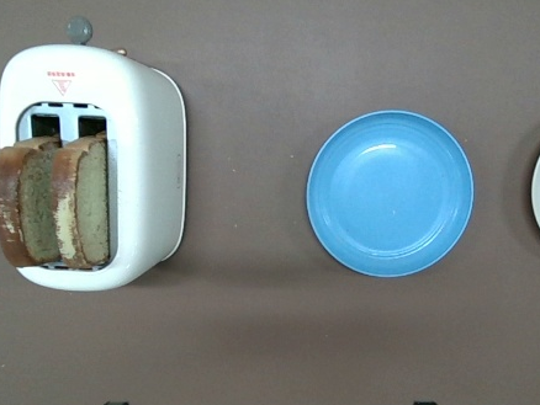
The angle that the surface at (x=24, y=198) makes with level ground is 89 degrees.
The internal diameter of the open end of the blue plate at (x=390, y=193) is 187 millimetres.
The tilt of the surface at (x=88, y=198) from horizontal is 86 degrees.
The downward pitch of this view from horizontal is 83 degrees.
